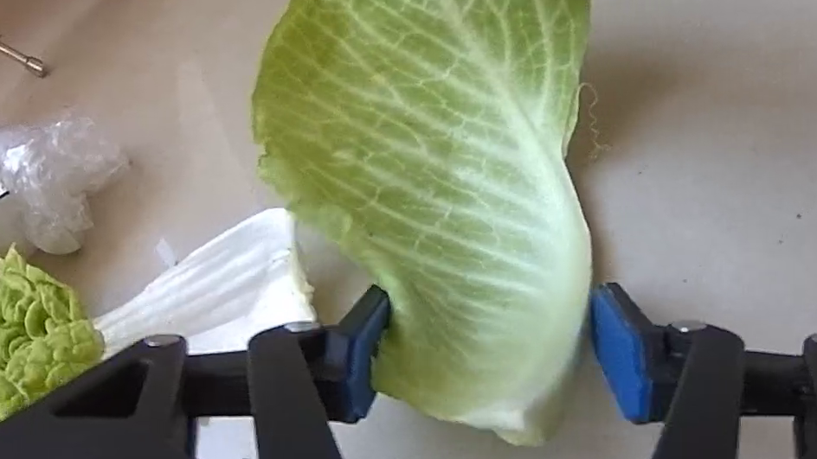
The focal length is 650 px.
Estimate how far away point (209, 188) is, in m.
0.20
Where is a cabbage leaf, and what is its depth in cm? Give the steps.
Position in the image: (420, 117)
Edge pixels: (273, 185), (572, 184)
Span in the image = sqrt((572 - 273)**2 + (185 - 184)**2) = 299 px
Real span ~ 7.3 cm
Depth = focal length * real span / span in the image = 650 * 7.3 / 299 = 15.9 cm
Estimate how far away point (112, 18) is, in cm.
26.8
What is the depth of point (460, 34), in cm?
15.6
